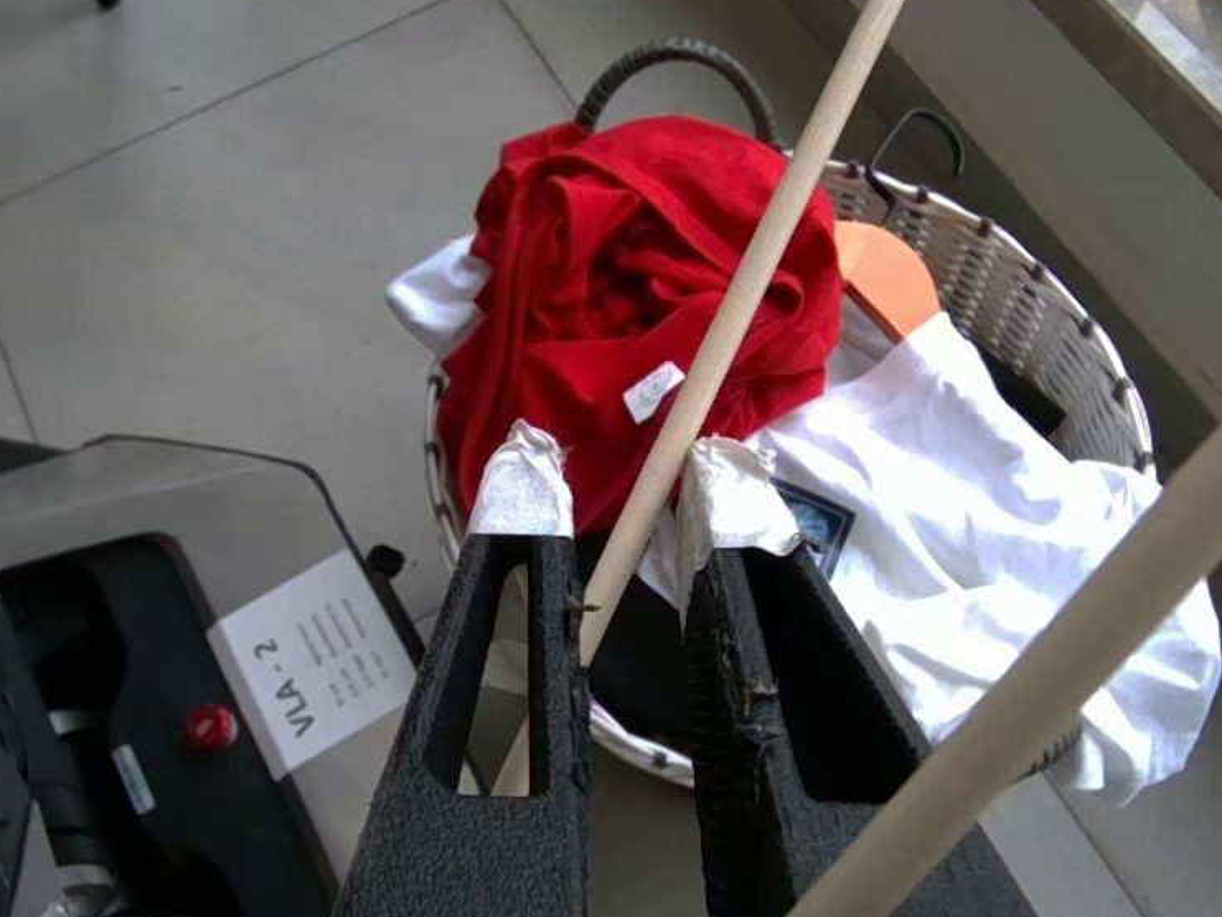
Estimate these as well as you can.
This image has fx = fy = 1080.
Q1. In this gripper camera view, is the paper label too wide to fit between fingers that open to 20 cm? True or false?
A1. False

Q2. I need the laundry basket seen at 1016,314 at the paper label. Do I move it left or right in the picture?
A2. Left

Q3. To get to the laundry basket seen at 1016,314, what vertical direction in the photo does the paper label need to move in?
A3. Up

Q4. Does the red button have to shift right or left so it's in the horizontal middle of the photo?
A4. Right

Q5. With respect to the image's vertical axis, is the red garment seen at 620,211 displaced down or up from the red button?
A5. Up

Q6. Going by the photo, to move the red button to where the red garment seen at 620,211 is, would you go right or left?
A6. Right

